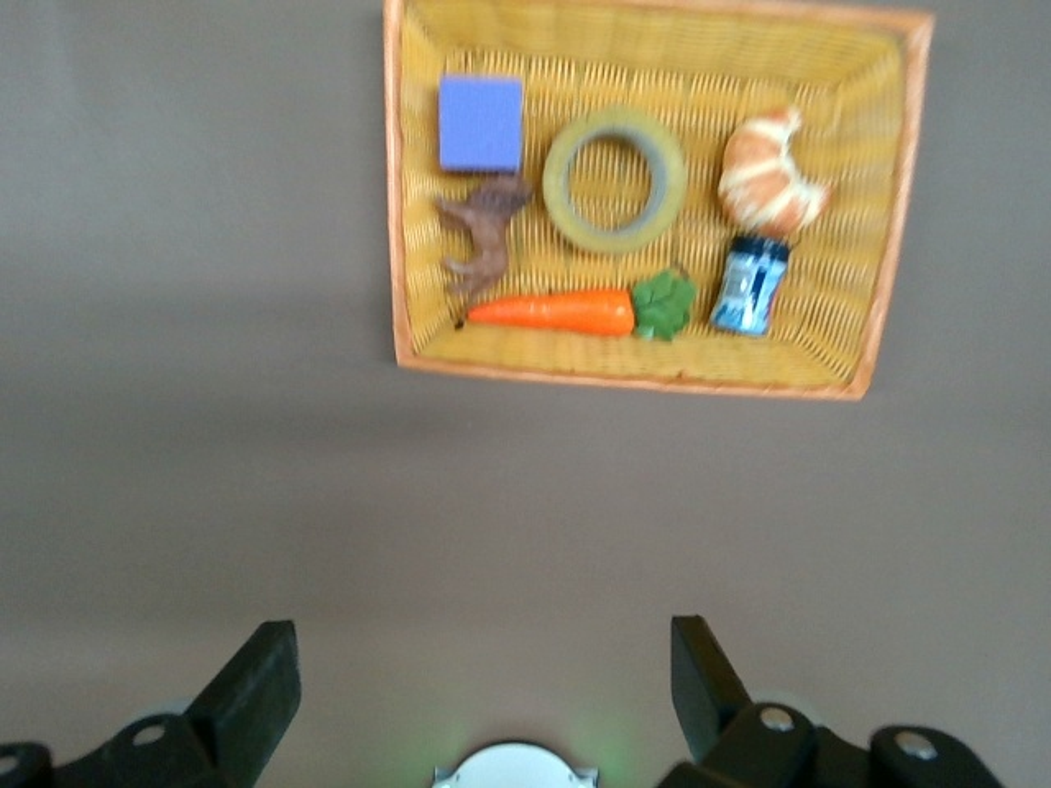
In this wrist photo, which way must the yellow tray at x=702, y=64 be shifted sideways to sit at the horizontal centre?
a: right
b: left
b
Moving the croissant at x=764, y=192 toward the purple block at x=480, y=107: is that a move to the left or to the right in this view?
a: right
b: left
b
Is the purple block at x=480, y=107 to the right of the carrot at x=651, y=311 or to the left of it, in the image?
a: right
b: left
b
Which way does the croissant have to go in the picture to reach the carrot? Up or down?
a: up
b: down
b
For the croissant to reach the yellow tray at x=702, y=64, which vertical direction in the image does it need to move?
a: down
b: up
b
